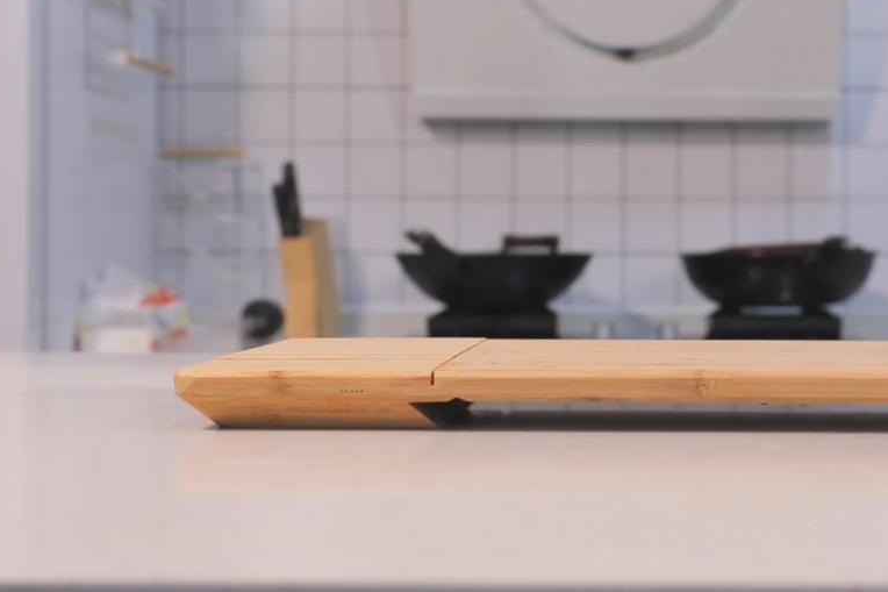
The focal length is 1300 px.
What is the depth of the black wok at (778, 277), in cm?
220.1
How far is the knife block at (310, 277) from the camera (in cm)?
235.9
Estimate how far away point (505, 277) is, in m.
2.191
